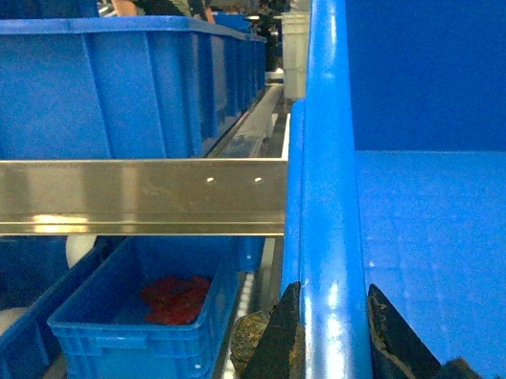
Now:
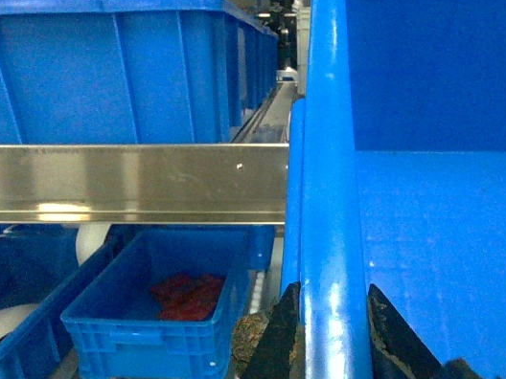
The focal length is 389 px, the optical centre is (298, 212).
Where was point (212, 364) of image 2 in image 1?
[197, 366]
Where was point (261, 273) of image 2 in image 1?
[250, 274]
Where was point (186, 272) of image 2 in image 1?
[175, 274]
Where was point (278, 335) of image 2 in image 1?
on the gripper
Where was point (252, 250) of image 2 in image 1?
[241, 252]
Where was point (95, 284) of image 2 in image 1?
[82, 289]
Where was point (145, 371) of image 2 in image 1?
[132, 374]
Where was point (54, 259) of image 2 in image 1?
[44, 263]
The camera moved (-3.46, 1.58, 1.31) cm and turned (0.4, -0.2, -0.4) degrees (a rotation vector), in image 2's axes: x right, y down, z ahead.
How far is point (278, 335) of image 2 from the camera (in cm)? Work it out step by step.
In image 1: it moves with the camera, so can't triangulate
Depth by eye ≈ 7.8 cm
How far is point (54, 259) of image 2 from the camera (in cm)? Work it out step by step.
In image 1: (44, 263)
Lens distortion: small
With the camera's turn undone = (44, 263) rotated by (-0.4, 0.2, 0.4) degrees = (45, 264)
Shift in x = 45 - 54 = -9 px, too small to triangulate
Depth by eye ≈ 109.4 cm
